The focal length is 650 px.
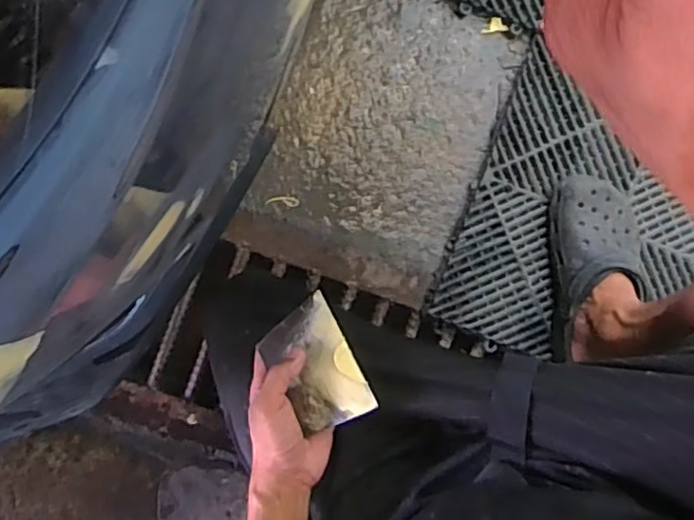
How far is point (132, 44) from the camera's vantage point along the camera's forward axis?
198mm

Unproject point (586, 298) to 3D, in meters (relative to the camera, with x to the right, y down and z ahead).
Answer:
(0.298, 0.048, 0.816)

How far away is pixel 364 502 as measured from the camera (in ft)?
2.037

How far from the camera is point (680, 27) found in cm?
13.3

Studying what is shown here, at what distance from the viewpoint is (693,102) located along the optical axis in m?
0.141

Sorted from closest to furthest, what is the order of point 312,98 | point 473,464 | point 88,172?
point 88,172
point 473,464
point 312,98

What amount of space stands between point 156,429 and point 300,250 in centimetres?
31.0

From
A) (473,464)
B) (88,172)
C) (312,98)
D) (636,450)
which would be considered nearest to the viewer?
(88,172)

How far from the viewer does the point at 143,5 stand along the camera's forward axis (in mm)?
192

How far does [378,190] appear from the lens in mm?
867

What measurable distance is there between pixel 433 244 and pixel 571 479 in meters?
0.391

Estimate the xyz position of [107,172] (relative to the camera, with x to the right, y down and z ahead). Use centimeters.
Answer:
(-8.1, -3.0, 22.0)

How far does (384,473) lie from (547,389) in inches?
7.11

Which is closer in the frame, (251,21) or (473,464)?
(251,21)

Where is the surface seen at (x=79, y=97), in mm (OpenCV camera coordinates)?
(-83, -50, 200)

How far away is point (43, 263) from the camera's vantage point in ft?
0.743

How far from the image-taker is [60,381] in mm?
624

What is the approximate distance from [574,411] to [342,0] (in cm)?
58.1

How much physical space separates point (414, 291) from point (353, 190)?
158mm

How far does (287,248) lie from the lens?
0.856m

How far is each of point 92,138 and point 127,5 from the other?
4.4cm

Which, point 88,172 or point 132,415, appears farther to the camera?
point 132,415

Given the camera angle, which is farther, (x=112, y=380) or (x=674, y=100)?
(x=112, y=380)
